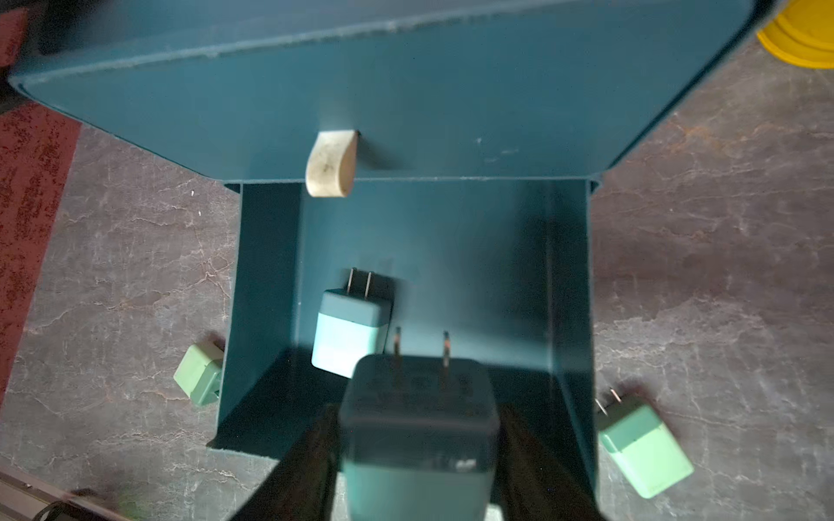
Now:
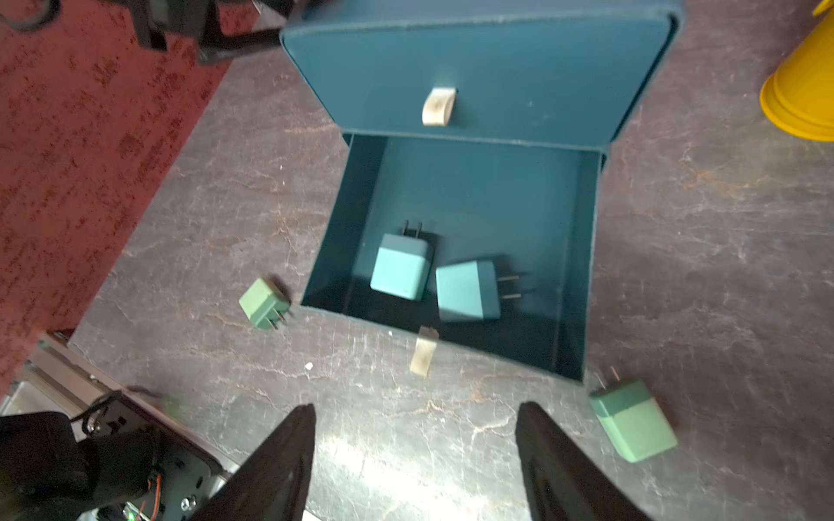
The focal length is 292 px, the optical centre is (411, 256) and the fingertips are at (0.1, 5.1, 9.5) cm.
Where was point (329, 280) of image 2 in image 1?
[259, 371]
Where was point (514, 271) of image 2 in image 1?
[490, 319]
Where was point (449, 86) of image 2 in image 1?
[343, 127]
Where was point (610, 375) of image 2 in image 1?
[609, 396]
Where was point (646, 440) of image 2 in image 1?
[659, 472]
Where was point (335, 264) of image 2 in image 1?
[263, 343]
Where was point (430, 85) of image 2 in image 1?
[314, 127]
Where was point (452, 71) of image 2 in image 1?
[343, 105]
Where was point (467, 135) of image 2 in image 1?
[394, 176]
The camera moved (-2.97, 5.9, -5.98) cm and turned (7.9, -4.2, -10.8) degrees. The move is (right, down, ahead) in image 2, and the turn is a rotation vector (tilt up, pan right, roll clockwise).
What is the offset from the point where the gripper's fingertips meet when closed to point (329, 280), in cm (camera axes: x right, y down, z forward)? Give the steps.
Match in image 1: (259, 371)
Lens distortion: small
Corrected for the turn = (259, 371) rotated by (-7.9, 4.2, 10.8) degrees = (255, 385)
Shift in y = 385 - 280 = 105 px
Pixels from centre = 385 - 256 = 129 px
Depth = (focal length * move down - pixels from centre * move ahead) / shift = (292 * 5.9 - 129 * (-5.98)) / 105 = (1722.8 - (-771.42)) / 105 = 2494.22 / 105 = 23.8 cm
Right of the camera ≈ -6.7 cm
Down from the camera ≈ 1.8 cm
From the fingertips = (right, down, depth) - fingertips = (-6.7, 1.8, 23.8) - (0.1, 5.1, 9.5) = (-6.8, -3.3, 14.3) cm
Between the fingers? no
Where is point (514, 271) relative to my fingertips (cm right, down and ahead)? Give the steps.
Match in image 1: (490, 319)
Lens distortion: small
Corrected for the turn = (490, 319) rotated by (-7.9, 4.2, 10.8) degrees = (499, 381)
Shift in y = 381 - 271 = 110 px
Pixels from centre = 381 - 256 = 125 px
Depth = (focal length * move down - pixels from centre * move ahead) / shift = (292 * 5.9 - 125 * (-5.98)) / 110 = (1722.8 - (-747.5)) / 110 = 2470.3 / 110 = 22.5 cm
Right of the camera = (x - centre x) * depth / focal length = (514 - 411) * 22.5 / 292 = 7.9 cm
Down from the camera = (y - centre y) * depth / focal length = (271 - 256) * 22.5 / 292 = 1.2 cm
From the fingertips = (right, down, depth) - fingertips = (7.9, 1.2, 22.5) - (0.1, 5.1, 9.5) = (7.8, -3.9, 13.0) cm
Between the fingers? no
